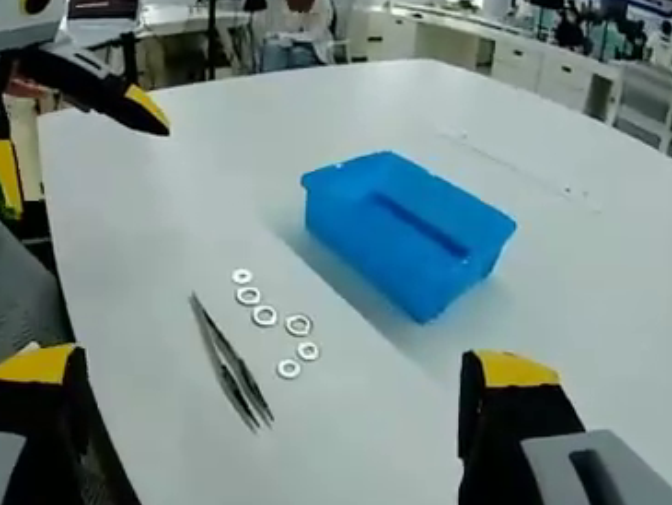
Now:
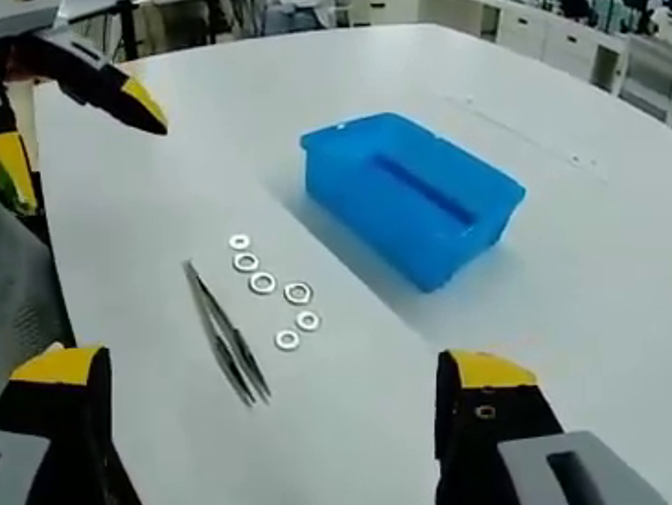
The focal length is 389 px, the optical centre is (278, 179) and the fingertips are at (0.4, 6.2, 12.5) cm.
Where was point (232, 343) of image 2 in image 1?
[237, 372]
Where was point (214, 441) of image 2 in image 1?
[220, 464]
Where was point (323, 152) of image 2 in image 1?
[322, 190]
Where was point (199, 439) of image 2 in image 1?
[206, 462]
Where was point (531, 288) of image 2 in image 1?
[524, 314]
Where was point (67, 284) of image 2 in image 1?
[73, 312]
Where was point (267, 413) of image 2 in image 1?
[271, 439]
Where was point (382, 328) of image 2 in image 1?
[378, 359]
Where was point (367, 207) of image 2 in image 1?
[364, 243]
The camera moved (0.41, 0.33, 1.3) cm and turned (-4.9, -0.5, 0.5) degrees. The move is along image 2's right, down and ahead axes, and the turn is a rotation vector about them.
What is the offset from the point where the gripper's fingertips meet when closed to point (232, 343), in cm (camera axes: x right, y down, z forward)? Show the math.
In image 1: (237, 372)
Lens distortion: too large to triangulate
Depth ≈ 22.0 cm
Right of the camera ≈ -2.8 cm
Down from the camera ≈ 9.9 cm
Offset = (right, down, depth) - fingertips = (-2.8, 9.9, 22.0) - (0.4, 6.2, 12.5) = (-3.2, 3.7, 9.5) cm
Between the fingers? no
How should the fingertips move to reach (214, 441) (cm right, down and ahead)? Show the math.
In image 1: (220, 464)
Lens distortion: too large to triangulate
Depth ≈ 16.6 cm
Right of the camera ≈ -3.3 cm
Down from the camera ≈ 13.5 cm
Offset = (right, down, depth) - fingertips = (-3.3, 13.5, 16.6) - (0.4, 6.2, 12.5) = (-3.7, 7.3, 4.1) cm
Between the fingers? no
